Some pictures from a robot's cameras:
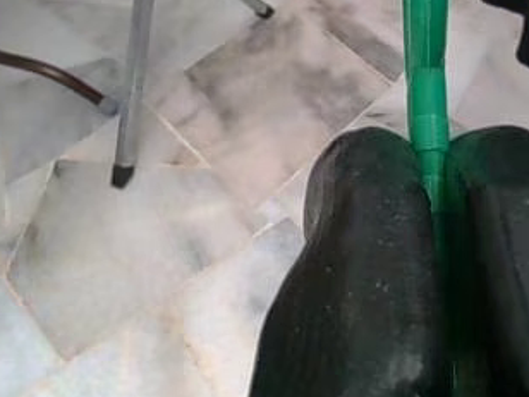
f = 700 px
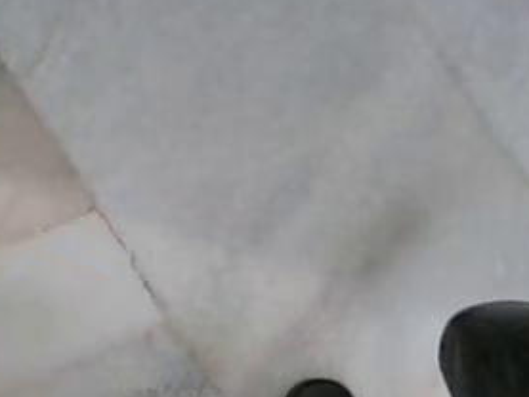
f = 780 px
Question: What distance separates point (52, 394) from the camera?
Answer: 0.623 metres

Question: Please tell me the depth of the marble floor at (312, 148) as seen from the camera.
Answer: 0.698 metres

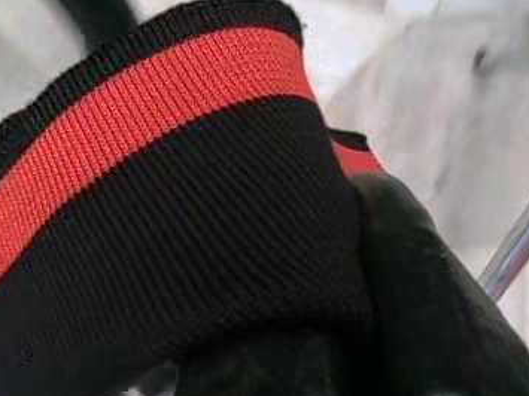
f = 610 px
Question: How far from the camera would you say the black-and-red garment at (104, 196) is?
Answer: 0.070 metres

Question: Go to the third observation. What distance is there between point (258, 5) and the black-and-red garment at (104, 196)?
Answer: 0.031 metres

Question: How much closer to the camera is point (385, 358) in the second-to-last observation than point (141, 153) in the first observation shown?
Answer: 0.470 metres

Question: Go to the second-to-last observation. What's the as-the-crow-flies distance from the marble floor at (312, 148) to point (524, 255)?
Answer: 0.204 metres

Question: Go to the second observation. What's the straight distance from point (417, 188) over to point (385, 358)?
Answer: 0.151 metres

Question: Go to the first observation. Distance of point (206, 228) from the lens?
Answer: 1.031 metres

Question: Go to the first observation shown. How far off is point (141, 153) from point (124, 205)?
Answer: 0.100 metres

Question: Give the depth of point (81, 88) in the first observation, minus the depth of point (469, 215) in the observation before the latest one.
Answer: 0.456 metres

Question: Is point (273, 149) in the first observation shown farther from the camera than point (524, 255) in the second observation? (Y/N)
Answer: Y

